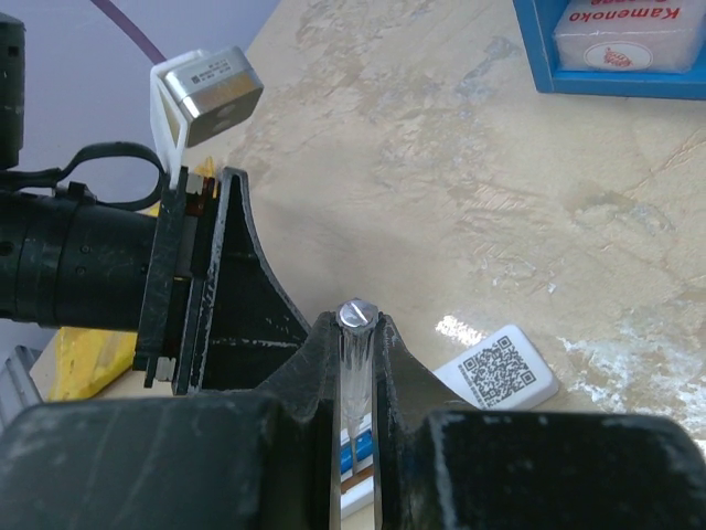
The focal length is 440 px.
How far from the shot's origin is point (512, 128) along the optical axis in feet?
0.927

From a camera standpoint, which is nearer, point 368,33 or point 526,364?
point 526,364

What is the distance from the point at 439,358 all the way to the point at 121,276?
0.536ft

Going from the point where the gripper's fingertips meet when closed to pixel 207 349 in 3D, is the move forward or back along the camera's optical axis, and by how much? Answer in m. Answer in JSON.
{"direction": "forward", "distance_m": 0.040}

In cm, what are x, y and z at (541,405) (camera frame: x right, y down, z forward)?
(8.6, 6.4, 20.7)

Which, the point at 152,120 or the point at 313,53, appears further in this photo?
the point at 313,53

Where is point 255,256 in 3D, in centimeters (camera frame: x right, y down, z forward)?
(-4.8, -0.7, 19.8)

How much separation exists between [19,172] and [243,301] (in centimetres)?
10.3

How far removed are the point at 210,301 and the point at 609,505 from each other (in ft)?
0.567

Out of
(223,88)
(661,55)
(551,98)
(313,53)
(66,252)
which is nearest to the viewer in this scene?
(66,252)

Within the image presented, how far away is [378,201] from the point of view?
316mm

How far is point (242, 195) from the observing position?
0.192m

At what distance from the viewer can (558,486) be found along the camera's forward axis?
0.031m

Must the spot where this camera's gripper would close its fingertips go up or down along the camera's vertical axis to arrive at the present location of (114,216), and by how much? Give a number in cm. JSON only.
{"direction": "up", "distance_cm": 4.2}

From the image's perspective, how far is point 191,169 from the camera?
480 millimetres

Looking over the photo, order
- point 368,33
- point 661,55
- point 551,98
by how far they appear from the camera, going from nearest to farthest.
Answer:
point 661,55 → point 551,98 → point 368,33

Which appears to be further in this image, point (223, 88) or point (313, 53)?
point (313, 53)

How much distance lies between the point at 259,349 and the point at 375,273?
0.361ft

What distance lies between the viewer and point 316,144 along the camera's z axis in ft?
1.256

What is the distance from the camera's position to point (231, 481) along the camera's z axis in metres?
0.035

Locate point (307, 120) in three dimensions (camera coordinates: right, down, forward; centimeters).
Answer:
(-5.1, -14.1, 40.5)

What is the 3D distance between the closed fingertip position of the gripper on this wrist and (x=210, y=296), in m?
0.071

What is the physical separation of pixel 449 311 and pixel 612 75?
16.4cm

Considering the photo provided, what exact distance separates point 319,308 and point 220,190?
13.2cm

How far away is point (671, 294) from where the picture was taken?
0.198m

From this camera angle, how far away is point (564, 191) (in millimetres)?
246

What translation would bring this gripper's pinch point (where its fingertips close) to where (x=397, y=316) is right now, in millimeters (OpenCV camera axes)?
(24, 10, 118)
